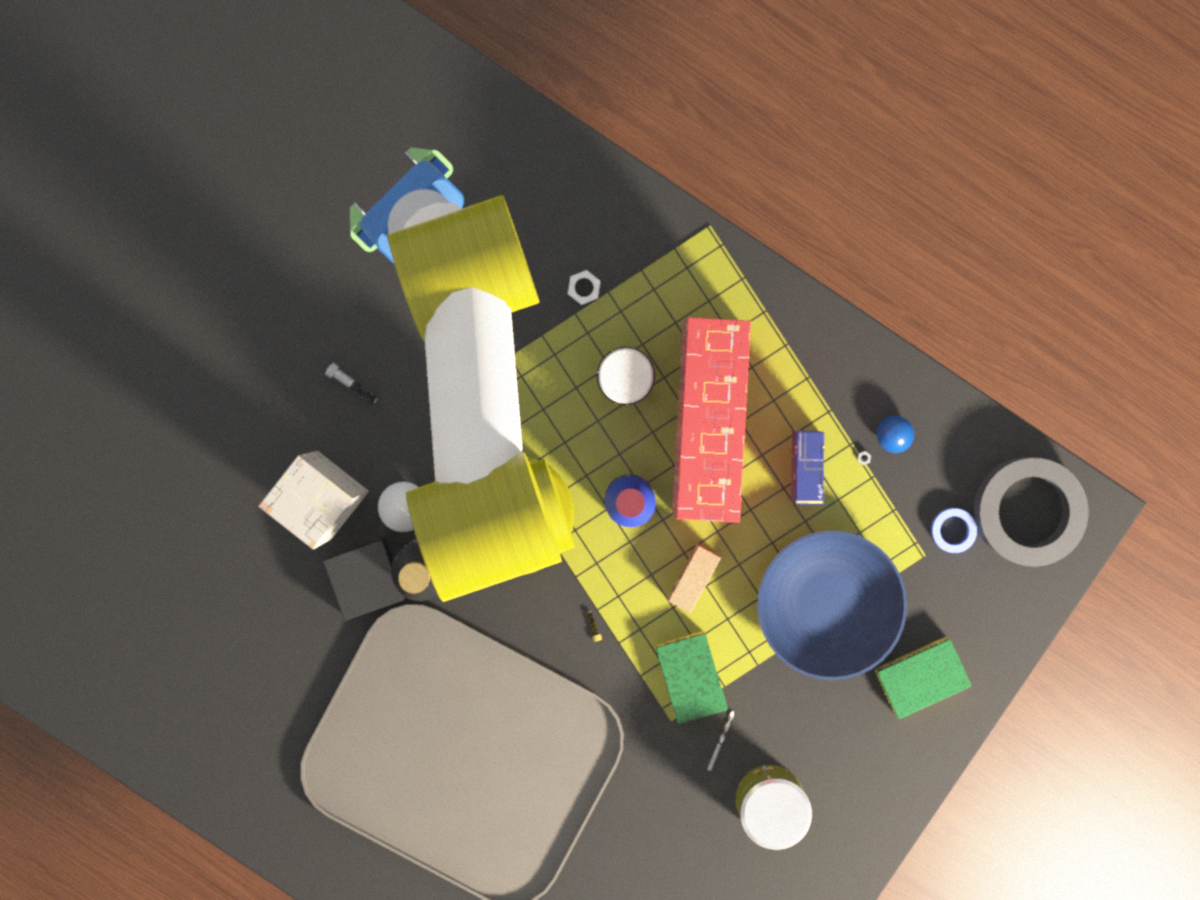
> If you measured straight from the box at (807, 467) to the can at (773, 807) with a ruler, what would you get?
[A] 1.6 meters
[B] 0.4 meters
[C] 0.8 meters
B
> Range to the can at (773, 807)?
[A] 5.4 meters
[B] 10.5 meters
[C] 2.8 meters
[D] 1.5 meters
C
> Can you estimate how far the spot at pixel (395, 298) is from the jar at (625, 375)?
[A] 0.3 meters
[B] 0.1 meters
A
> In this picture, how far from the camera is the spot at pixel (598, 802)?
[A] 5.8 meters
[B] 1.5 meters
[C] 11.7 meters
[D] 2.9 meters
D
